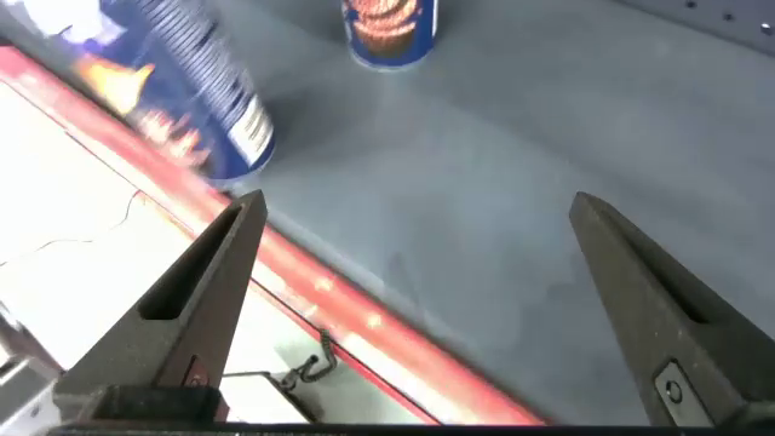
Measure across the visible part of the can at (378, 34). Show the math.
Real span ≈ 6.1 cm
Edges: (346, 34), (435, 34)
Span in pixels = 435 - 346 = 89 px
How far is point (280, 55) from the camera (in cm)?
30.1
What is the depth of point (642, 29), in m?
0.292
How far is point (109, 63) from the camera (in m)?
0.152
